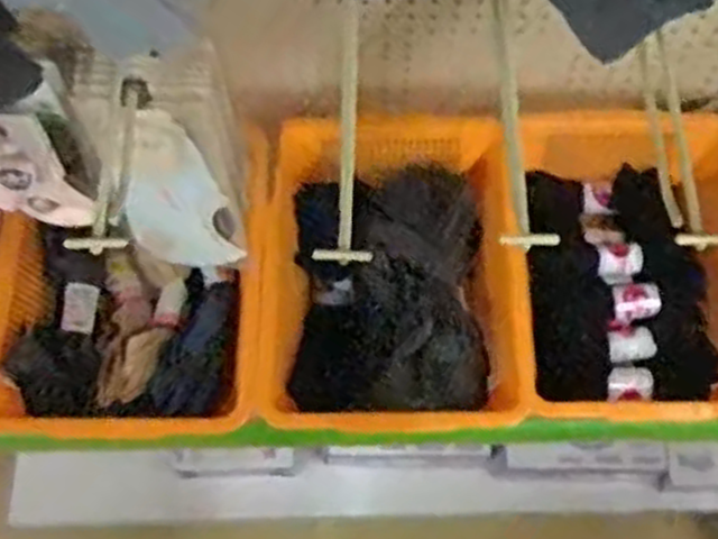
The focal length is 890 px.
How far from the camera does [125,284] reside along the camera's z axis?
41.60 inches

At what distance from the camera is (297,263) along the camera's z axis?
1031 mm

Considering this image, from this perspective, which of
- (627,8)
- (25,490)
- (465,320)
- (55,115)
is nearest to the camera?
(627,8)

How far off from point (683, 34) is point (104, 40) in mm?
732

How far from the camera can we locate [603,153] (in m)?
1.094

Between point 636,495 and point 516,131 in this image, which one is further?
point 636,495

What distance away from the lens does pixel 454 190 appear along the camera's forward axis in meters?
1.067

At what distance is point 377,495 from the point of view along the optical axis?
1.390 meters

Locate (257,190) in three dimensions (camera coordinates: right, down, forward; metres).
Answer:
(-0.115, -0.090, 1.027)

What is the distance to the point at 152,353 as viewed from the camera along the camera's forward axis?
100.7 cm

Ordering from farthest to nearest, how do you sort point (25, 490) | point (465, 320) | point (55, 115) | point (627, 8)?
point (25, 490)
point (465, 320)
point (55, 115)
point (627, 8)

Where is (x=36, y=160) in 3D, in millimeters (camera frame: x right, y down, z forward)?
(-239, -81, 677)

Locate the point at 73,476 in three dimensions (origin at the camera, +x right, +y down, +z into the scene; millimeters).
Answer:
(-413, 301, 1316)

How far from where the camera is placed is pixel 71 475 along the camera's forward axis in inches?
51.83

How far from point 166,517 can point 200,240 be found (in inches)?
27.83

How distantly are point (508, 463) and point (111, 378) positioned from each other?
613 mm

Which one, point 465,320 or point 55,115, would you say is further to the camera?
point 465,320

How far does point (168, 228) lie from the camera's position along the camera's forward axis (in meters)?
0.796

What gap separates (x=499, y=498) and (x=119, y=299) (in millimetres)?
677

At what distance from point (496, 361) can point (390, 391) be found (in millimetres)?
124

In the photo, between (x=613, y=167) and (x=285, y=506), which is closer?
(x=613, y=167)

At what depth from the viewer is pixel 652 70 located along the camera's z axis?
1053mm

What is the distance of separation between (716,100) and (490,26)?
1.031 ft
